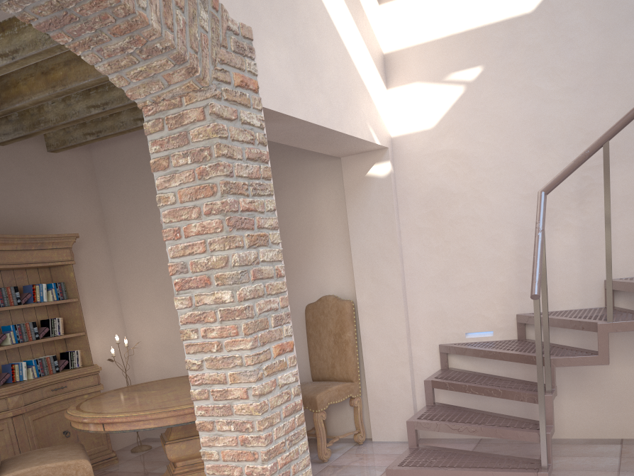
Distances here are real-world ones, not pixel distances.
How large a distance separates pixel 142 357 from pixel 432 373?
9.60 feet

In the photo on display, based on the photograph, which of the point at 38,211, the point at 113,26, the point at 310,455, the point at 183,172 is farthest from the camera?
the point at 38,211

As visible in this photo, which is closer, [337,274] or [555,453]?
[555,453]

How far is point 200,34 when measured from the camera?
3.04m

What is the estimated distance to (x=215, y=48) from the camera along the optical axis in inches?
123

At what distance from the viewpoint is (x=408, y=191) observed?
5.08 m

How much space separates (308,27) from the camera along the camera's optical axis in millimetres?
4046

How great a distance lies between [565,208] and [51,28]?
10.8ft

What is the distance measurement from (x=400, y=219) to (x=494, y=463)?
7.03 ft

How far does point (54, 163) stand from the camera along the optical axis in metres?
6.00

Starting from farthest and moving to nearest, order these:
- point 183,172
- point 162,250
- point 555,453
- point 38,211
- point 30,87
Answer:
point 162,250
point 38,211
point 30,87
point 555,453
point 183,172

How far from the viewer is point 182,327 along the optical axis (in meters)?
3.16

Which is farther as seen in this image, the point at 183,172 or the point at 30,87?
the point at 30,87

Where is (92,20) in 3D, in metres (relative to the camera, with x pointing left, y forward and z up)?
(0.83, 2.71, 0.77)

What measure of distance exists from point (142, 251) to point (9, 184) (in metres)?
1.21

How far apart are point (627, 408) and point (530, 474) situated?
1454 mm

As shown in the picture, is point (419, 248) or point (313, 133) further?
point (419, 248)

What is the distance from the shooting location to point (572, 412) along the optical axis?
4.52 meters

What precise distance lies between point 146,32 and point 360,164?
8.47 feet

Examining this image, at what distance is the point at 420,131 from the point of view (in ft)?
16.5

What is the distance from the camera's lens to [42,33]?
12.2 feet

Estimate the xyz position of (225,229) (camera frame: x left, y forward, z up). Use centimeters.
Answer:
(41, 303, 3)

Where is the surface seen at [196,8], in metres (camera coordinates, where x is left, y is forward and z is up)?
(0.50, 3.04, 0.91)
